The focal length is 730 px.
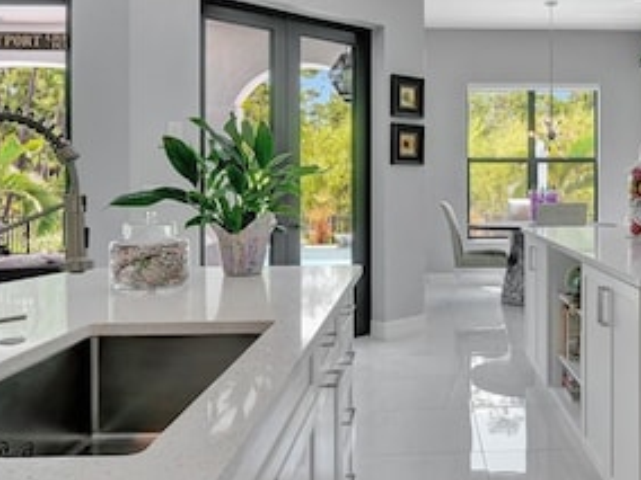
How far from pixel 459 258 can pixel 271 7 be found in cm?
270

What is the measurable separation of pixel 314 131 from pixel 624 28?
4237mm

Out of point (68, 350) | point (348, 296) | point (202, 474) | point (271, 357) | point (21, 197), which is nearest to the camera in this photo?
point (202, 474)

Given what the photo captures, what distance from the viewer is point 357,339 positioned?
5553 millimetres

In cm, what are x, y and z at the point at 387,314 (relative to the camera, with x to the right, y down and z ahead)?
(51, 55, 549)

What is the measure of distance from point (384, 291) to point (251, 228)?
3.32m

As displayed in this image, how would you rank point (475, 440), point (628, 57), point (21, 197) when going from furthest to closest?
point (628, 57)
point (21, 197)
point (475, 440)

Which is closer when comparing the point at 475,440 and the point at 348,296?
the point at 348,296

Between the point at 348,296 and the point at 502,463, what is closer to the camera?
the point at 348,296

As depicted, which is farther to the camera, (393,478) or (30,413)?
(393,478)

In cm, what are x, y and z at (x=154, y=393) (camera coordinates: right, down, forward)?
(-33, 31, 164)

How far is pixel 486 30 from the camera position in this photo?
7.86m

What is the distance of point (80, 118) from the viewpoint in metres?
4.25

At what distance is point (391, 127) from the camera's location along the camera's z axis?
5.47 metres

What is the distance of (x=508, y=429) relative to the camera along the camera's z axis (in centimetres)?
342

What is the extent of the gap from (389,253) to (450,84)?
322cm

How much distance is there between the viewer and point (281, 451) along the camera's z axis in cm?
125

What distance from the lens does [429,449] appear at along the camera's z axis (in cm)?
324

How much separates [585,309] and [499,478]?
29.4 inches

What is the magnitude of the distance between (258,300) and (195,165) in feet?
1.72

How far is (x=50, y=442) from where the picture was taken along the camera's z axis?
1522mm

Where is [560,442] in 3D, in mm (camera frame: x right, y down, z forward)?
(1070, 906, 3191)

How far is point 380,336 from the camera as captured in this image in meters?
5.49
